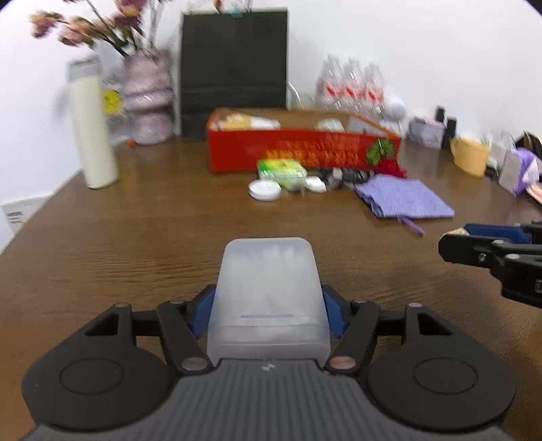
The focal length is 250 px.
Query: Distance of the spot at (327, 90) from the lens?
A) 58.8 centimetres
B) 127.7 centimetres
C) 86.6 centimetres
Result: A) 58.8 centimetres
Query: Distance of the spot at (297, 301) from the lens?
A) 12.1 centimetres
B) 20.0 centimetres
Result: A) 12.1 centimetres
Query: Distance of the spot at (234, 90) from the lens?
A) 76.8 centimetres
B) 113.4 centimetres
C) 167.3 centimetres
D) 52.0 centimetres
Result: D) 52.0 centimetres
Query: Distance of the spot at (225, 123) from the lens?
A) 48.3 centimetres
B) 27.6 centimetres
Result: A) 48.3 centimetres
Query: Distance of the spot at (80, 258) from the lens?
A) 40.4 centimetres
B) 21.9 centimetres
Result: B) 21.9 centimetres
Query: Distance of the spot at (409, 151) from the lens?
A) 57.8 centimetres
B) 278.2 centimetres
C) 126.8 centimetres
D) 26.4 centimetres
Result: A) 57.8 centimetres
